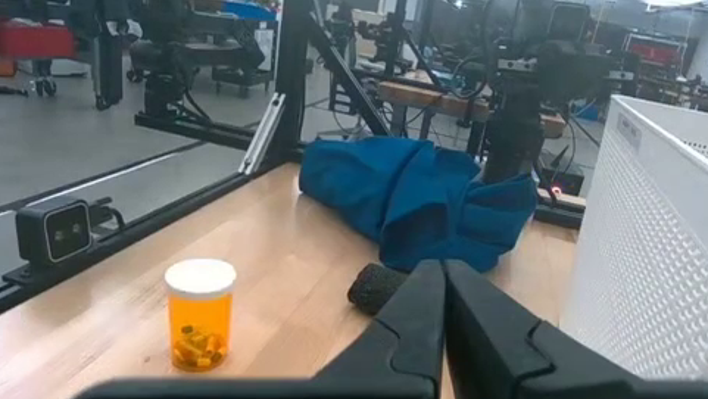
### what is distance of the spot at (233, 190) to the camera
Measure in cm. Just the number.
66.0

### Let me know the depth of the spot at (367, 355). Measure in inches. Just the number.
2.6

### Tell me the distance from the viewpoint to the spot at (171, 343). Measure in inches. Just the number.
13.3

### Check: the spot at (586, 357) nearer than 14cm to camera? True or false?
true

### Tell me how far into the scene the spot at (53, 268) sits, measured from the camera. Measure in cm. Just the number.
41.7

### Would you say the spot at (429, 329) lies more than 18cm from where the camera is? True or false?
false

